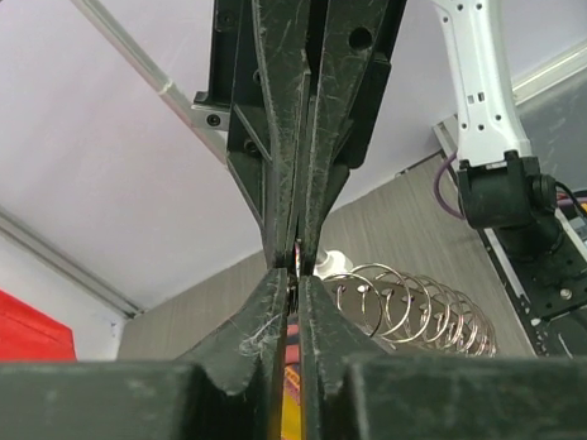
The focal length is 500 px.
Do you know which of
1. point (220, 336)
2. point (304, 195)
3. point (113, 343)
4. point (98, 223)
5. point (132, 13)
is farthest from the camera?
point (113, 343)

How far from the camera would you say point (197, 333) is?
85.1cm

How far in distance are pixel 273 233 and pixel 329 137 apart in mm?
35

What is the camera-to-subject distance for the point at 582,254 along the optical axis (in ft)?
1.735

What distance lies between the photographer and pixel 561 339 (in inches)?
19.34

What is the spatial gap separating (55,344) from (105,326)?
319mm

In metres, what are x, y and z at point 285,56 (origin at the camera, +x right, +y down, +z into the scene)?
(-0.003, -0.052, 0.158)

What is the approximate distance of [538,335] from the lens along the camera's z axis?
1.666ft

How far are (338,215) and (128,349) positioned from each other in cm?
48.5

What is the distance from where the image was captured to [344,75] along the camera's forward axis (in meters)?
0.161

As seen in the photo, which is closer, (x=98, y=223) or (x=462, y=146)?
(x=462, y=146)

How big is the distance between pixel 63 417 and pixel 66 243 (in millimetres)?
1004

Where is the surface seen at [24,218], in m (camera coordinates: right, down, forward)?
(-0.490, -0.003, 0.901)

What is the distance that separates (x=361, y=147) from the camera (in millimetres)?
216

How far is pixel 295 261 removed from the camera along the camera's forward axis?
152 mm

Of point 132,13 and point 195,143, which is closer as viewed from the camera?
point 132,13

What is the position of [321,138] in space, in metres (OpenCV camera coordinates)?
(0.009, -0.026, 0.157)

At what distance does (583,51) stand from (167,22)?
0.601 metres

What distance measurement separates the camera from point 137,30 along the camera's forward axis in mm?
691

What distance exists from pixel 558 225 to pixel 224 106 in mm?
464

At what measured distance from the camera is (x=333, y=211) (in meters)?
0.842

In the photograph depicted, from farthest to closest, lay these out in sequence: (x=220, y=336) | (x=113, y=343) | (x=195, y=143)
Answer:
(x=113, y=343)
(x=195, y=143)
(x=220, y=336)

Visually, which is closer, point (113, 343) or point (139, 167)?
point (139, 167)
